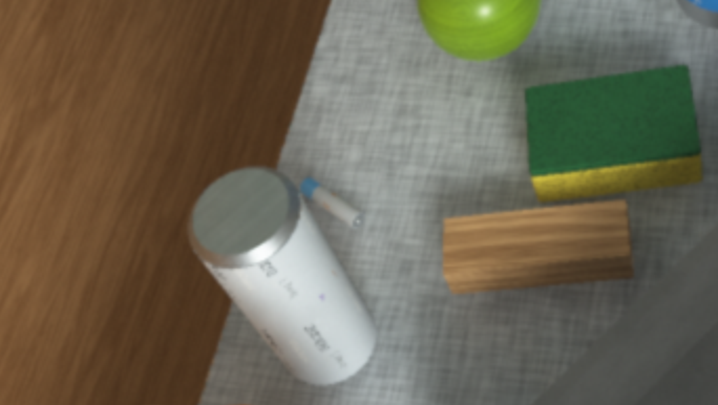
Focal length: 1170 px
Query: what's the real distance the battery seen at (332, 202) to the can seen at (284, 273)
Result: about 5.8 inches
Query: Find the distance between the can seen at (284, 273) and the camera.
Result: about 20.6 inches
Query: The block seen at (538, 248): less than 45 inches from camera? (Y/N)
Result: Y
